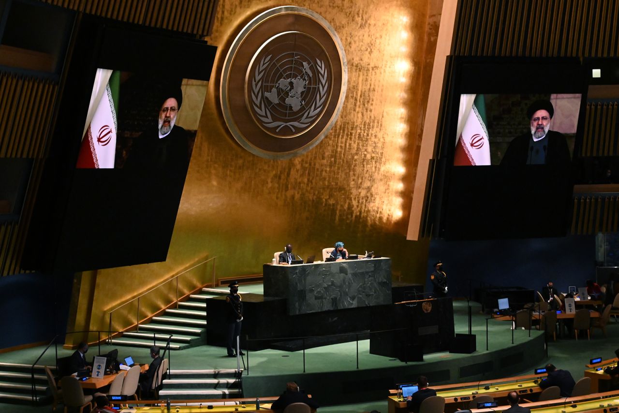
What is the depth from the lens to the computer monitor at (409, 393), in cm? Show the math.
Edge pixels: (400, 389), (418, 389)
True span parallel to the image plane: about 24.6 cm
Span in the image = 418 - 400 = 18 px
Focal length: about 880 px
Distance = focal length * true span / span in the image = 880 * 24.6 / 18 = 1202.7 cm
